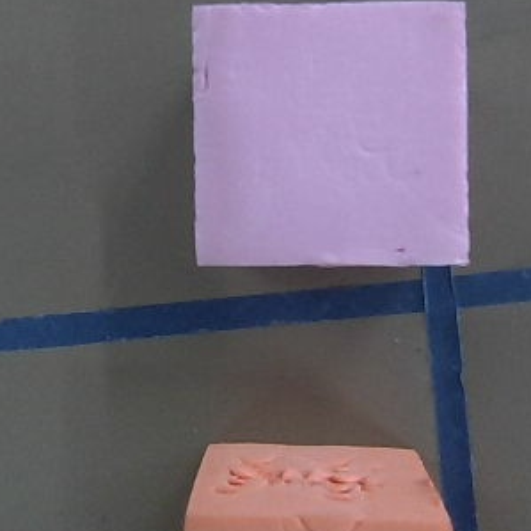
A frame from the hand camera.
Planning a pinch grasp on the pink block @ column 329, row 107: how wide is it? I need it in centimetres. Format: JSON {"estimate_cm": 6.2}
